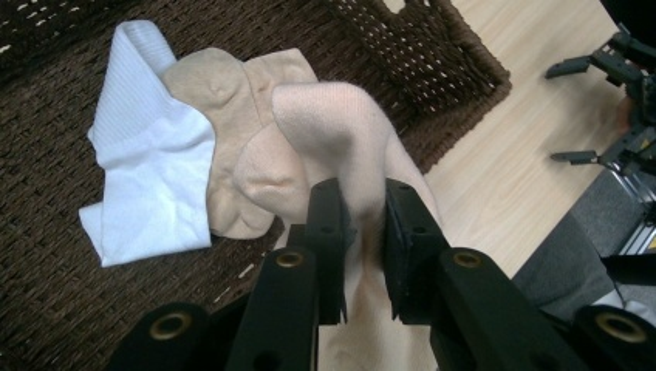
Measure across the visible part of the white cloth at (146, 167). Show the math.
True span ≈ 18.5 cm
Edges: (143, 257), (153, 25)
Span in the image = √((153 - 143)² + (257 - 25)²) = 232 px
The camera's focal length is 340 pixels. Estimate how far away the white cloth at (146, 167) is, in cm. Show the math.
Distance from the camera = focal length × true span / span in the image = 340 × 18.5 / 232 = 27.1 cm
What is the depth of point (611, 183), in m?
1.295
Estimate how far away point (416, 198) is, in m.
0.094
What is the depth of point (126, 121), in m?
0.250
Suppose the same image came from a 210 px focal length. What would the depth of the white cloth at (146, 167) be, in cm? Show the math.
Distance from the camera = focal length × true span / span in the image = 210 × 18.5 / 232 = 16.7 cm
